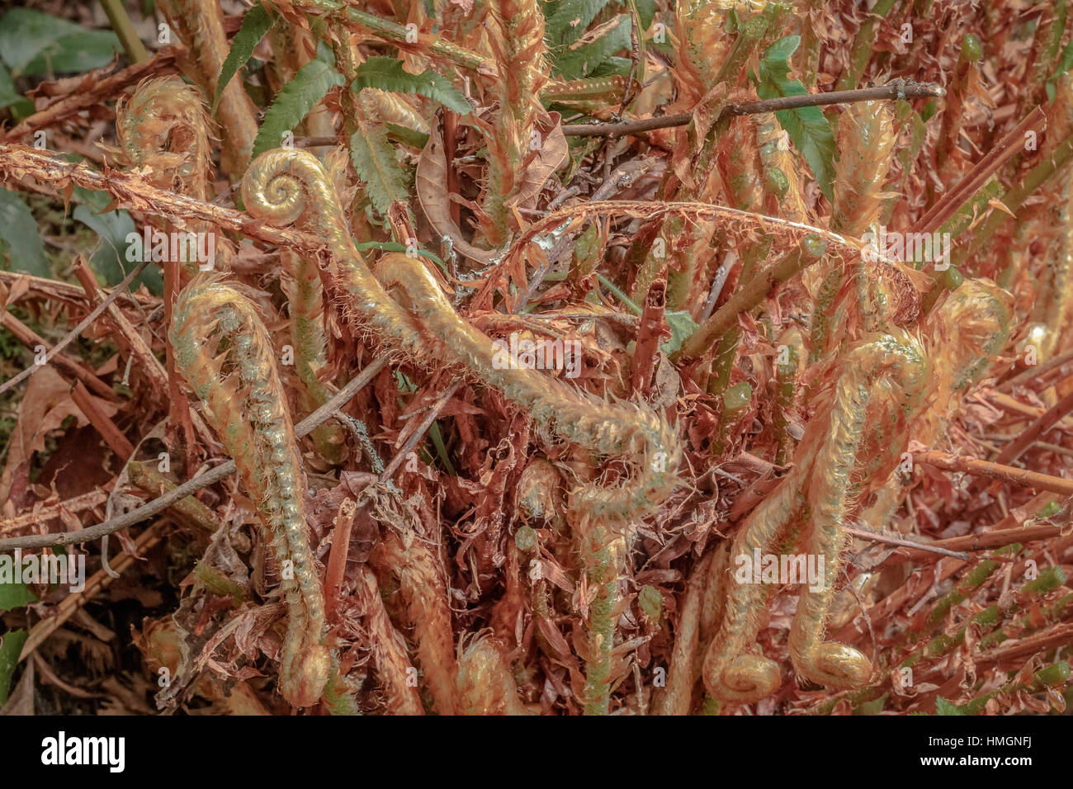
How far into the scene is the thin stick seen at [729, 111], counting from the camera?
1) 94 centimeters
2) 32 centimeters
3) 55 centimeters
3) 55 centimeters

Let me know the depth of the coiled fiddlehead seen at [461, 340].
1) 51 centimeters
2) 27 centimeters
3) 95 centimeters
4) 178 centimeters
1) 51 centimeters

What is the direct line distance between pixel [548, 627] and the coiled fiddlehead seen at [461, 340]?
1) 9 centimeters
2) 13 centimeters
2) 13 centimeters

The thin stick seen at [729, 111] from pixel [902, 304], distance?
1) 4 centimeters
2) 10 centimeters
2) 10 centimeters

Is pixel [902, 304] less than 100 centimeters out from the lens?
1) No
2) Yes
2) Yes

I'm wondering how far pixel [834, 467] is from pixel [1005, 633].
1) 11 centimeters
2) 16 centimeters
2) 16 centimeters

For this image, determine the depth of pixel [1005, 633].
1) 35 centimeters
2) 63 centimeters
2) 63 centimeters

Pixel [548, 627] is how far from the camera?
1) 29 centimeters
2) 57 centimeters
2) 57 centimeters

